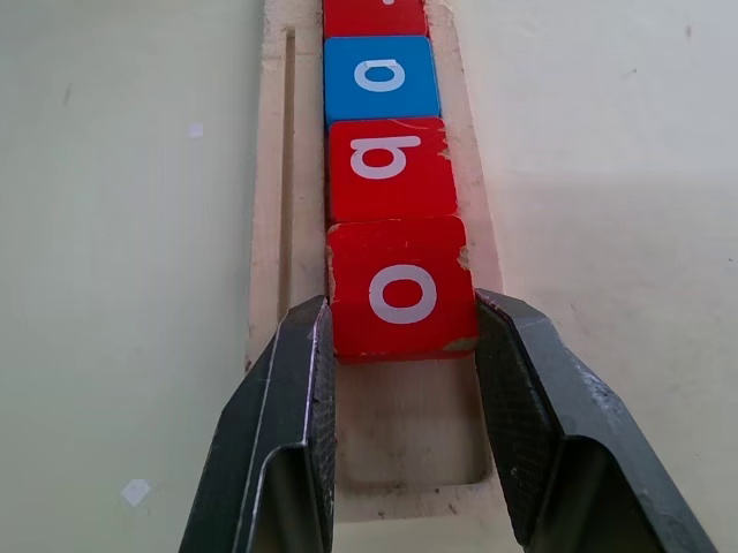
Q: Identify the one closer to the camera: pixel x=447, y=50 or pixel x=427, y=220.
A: pixel x=427, y=220
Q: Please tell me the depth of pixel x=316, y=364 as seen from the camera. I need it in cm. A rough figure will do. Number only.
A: 7
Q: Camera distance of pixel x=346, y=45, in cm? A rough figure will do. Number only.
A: 13
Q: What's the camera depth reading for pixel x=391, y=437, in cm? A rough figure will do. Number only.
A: 10
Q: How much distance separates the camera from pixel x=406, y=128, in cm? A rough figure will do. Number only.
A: 12
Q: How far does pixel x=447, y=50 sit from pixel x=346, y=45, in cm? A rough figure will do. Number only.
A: 3
